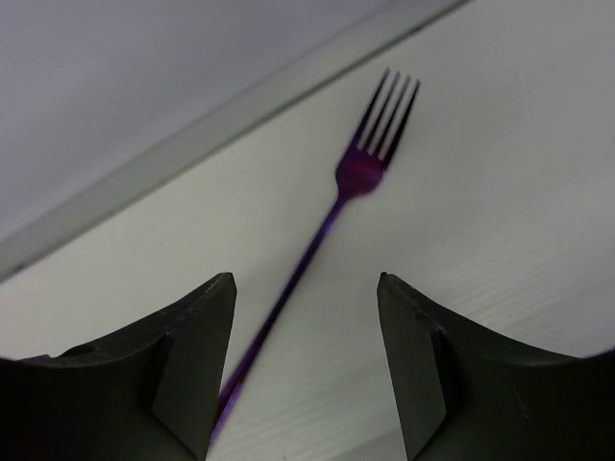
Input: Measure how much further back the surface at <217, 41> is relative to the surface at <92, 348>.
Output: About 11 centimetres.
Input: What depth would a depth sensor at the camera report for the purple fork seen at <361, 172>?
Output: About 19 centimetres.
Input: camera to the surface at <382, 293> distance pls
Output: About 14 centimetres.
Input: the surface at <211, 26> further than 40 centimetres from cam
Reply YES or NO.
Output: NO.
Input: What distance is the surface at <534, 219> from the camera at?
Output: About 17 centimetres.
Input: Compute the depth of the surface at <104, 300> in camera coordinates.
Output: About 21 centimetres.
